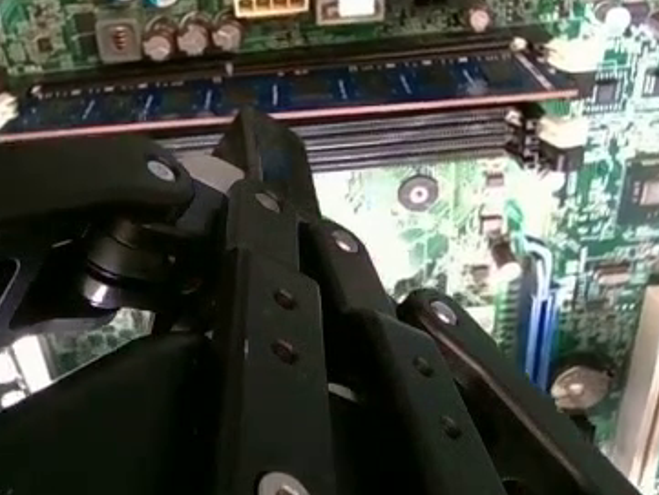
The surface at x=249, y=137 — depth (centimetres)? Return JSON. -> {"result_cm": 14.2}
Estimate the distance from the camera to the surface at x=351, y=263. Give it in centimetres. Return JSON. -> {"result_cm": 12.1}
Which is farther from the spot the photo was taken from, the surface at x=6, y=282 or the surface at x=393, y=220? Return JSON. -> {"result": "surface at x=393, y=220"}
